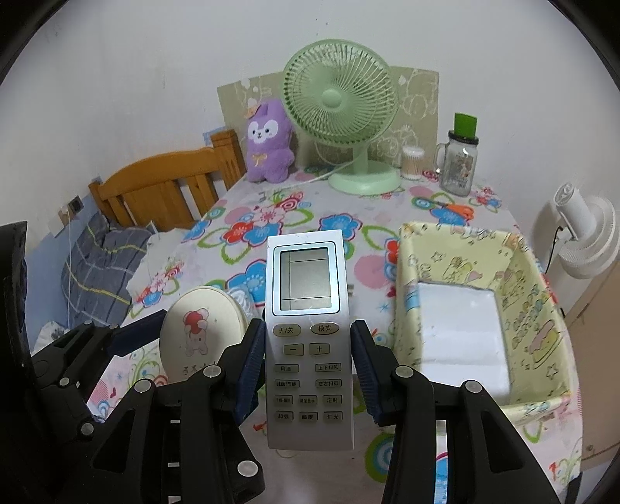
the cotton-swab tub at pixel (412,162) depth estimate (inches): 19.2
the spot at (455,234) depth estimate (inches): 8.7
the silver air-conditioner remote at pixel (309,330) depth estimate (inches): 4.5
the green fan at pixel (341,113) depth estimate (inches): 13.3
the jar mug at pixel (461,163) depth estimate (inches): 15.6
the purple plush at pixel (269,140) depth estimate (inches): 20.3
